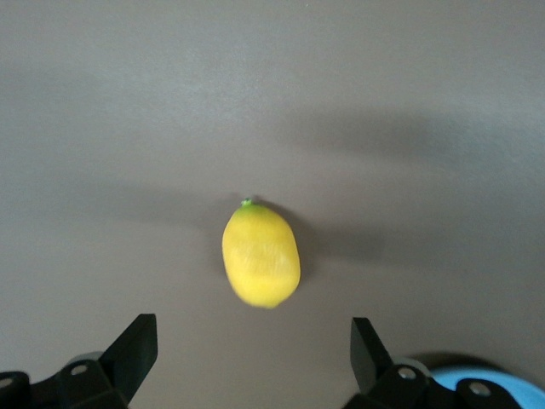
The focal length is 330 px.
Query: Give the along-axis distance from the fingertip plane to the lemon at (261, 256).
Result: ~9.5 centimetres
